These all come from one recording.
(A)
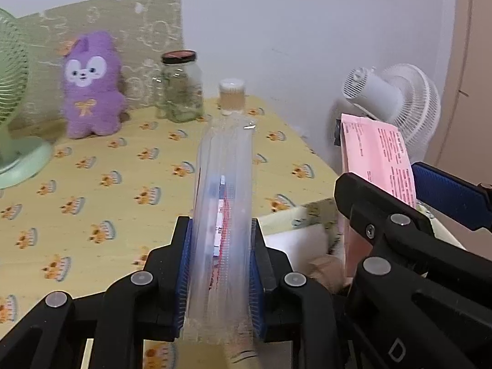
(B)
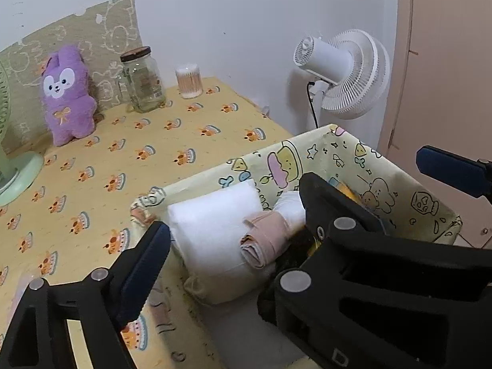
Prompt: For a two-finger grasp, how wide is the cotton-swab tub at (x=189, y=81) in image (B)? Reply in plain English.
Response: I'd estimate 55 millimetres.

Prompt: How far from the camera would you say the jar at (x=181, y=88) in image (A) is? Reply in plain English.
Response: 547 millimetres.

